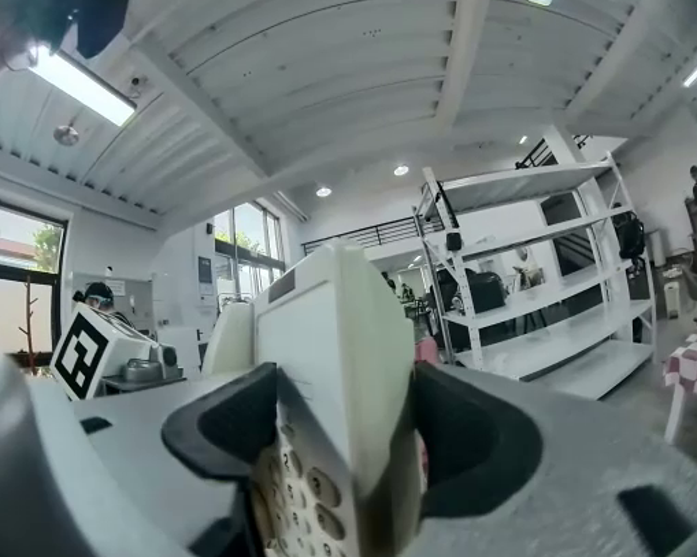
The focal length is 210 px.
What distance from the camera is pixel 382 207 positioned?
283.17 inches

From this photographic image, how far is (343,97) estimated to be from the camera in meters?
1.354

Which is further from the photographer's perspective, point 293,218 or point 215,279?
point 293,218

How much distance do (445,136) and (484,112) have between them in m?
0.637

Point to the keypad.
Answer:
(296, 496)

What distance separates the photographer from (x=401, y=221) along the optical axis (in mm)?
7362

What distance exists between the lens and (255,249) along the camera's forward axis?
5387mm

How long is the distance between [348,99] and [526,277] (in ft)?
9.909

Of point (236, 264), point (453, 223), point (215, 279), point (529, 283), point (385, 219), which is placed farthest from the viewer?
point (385, 219)

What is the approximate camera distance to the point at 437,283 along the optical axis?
1.665m

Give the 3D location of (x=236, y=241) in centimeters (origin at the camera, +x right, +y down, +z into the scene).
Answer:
(-273.8, -87.9, 456.1)

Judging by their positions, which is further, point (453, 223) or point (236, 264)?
point (236, 264)

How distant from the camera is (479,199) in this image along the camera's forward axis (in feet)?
4.801

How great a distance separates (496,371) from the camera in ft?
3.505

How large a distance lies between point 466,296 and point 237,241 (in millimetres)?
5022

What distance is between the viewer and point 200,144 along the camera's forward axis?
4.633ft

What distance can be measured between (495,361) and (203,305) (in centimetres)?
385.0

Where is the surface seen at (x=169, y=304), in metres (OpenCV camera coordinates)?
(-2.264, 0.370, 2.096)
